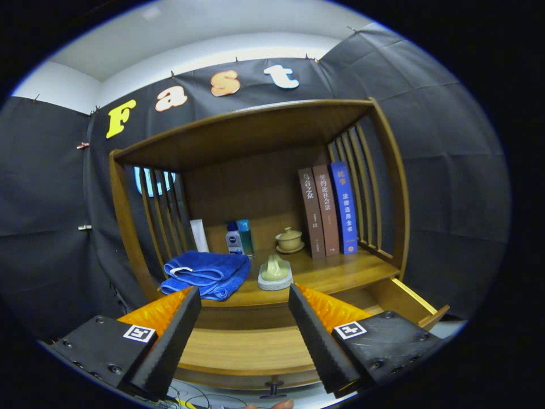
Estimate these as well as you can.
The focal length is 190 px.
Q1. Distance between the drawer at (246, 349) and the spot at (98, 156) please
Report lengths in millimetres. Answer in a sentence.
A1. The distance is about 1555 millimeters.

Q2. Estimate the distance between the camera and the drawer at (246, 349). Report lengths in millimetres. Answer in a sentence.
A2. That's 266 millimeters.

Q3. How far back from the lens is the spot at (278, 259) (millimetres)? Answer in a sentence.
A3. It's about 400 millimeters away.

